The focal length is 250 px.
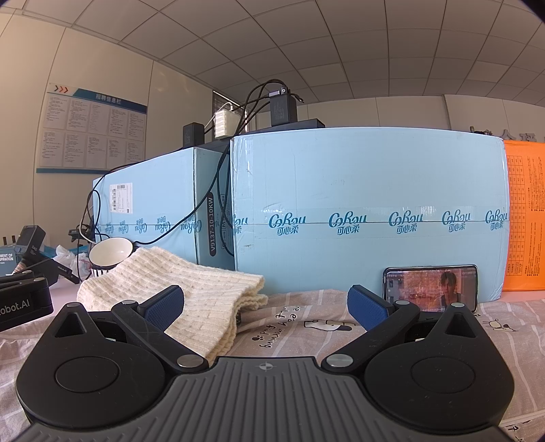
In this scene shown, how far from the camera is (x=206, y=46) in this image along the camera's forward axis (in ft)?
7.082

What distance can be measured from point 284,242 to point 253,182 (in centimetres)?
10.1

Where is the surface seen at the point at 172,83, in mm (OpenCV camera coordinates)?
(-1103, -1712, 2563)

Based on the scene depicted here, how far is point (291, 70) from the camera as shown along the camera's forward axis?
2.828 meters

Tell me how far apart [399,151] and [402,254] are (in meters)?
0.147

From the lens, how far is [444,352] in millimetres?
51

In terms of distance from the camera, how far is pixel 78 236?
0.705 metres

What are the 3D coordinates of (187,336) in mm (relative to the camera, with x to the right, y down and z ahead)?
(-79, 113, 236)

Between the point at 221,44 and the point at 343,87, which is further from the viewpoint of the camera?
the point at 343,87

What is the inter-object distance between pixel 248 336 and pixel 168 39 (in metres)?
2.771

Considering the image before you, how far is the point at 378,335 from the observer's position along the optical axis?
0.215 feet

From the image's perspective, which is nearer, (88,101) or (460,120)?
(88,101)

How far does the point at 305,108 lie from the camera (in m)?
3.906

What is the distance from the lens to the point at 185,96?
2788mm

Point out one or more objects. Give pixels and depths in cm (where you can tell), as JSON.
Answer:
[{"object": "orange sheet", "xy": [526, 218]}, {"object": "pale pink printed garment", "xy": [307, 330], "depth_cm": 28.3}, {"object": "phone", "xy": [431, 287], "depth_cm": 29.7}]

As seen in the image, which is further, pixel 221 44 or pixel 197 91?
pixel 197 91

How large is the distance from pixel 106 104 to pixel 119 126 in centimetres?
27.1

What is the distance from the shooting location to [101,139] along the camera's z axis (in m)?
1.852
